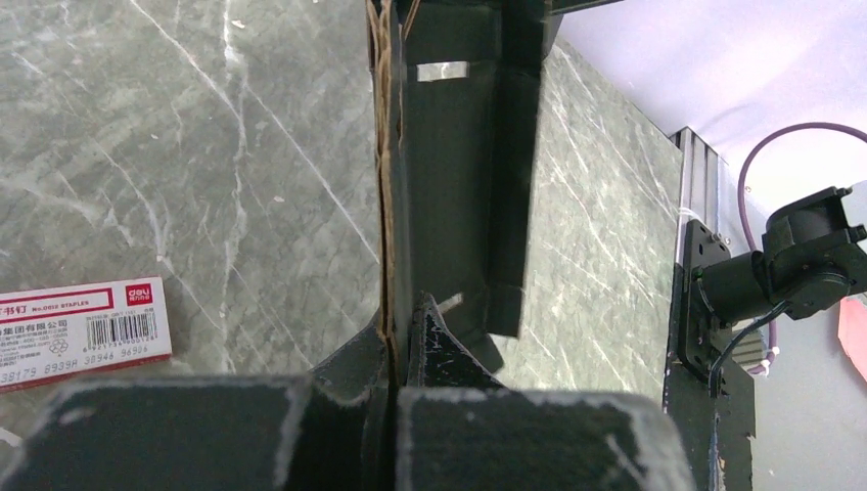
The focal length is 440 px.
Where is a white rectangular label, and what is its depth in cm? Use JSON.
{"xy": [88, 327], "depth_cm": 18.9}
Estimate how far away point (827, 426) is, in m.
0.505
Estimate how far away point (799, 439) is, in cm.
46.3
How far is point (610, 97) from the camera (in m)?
0.559
